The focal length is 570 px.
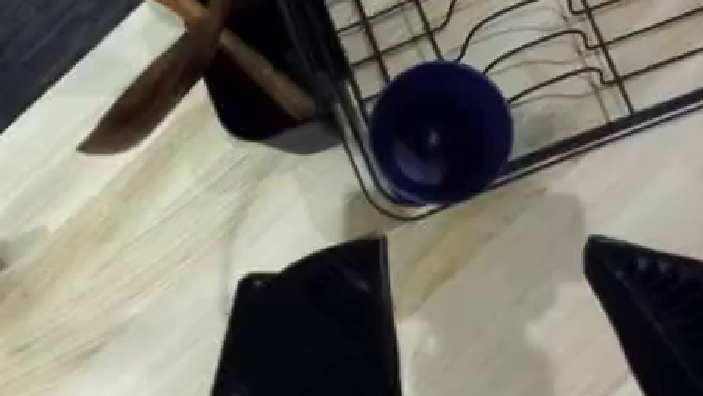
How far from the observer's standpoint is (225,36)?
318mm

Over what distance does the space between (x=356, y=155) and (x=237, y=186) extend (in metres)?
0.093

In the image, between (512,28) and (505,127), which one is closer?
(505,127)

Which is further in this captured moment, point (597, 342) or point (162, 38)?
point (162, 38)

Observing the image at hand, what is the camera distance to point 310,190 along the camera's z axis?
425mm

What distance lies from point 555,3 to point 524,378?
274mm

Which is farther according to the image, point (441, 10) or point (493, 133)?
point (441, 10)

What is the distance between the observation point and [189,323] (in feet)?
1.390

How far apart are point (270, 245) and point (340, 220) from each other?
5.6cm

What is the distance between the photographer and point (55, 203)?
0.441 m

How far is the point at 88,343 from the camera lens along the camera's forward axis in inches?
16.87

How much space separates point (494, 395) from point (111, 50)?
0.389 m

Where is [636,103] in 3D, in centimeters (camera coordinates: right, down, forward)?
(20.7, -6.8, 41.1)

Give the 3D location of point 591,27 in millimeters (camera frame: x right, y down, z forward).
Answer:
(176, -125, 417)

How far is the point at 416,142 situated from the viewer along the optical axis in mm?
387

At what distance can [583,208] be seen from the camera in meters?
0.408

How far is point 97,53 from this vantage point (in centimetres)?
44.8

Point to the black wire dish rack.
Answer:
(519, 22)

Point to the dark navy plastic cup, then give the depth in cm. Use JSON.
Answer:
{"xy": [441, 131], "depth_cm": 38.3}
